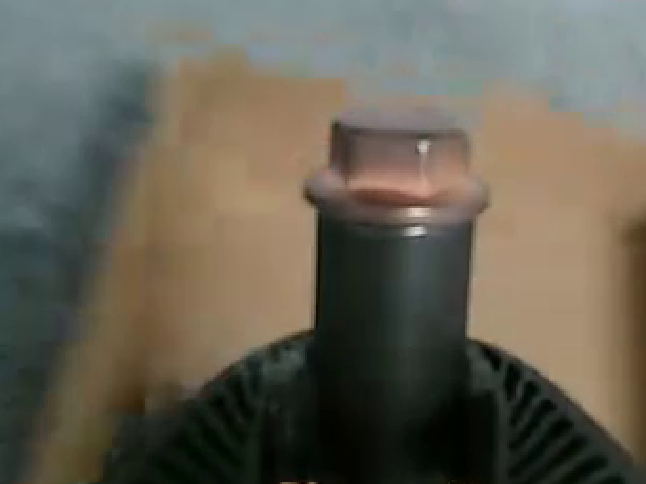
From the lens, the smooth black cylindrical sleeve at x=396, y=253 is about 105 millimetres away.
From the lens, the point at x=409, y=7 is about 311 millimetres away.
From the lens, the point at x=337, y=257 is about 108 millimetres away.
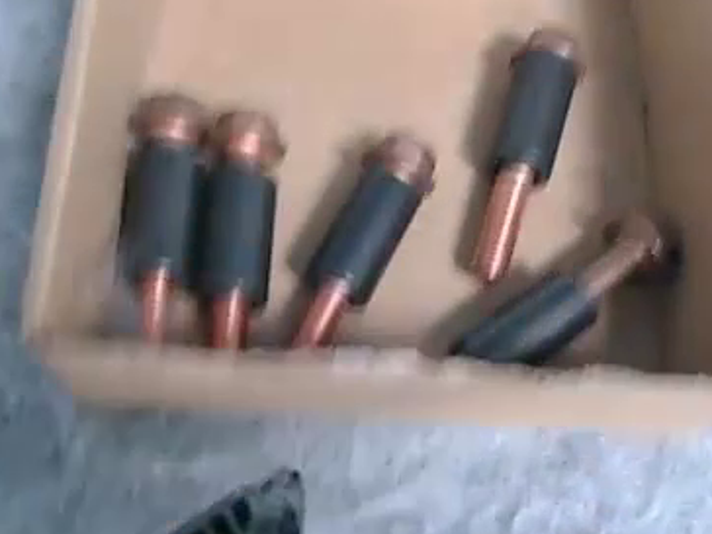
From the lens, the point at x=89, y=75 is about 193 millimetres away.
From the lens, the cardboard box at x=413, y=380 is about 176 millimetres away.
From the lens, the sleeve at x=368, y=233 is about 214 millimetres away.
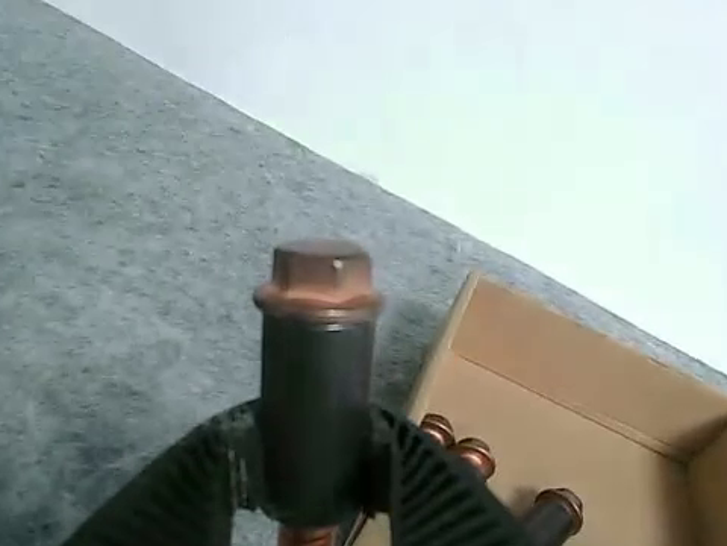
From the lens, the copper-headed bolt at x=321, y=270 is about 105 millimetres away.
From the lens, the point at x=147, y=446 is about 246 millimetres away.
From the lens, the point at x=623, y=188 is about 431 millimetres away.
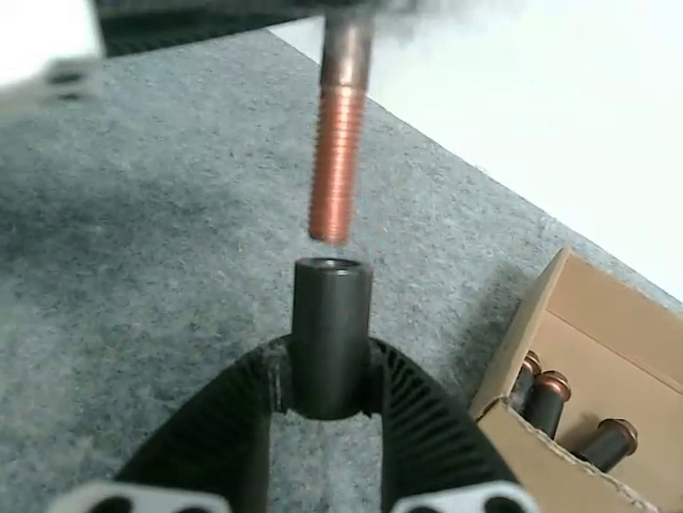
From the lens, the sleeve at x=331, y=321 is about 98 millimetres away.
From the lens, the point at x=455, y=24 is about 445 millimetres away.
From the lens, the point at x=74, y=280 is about 234 millimetres away.
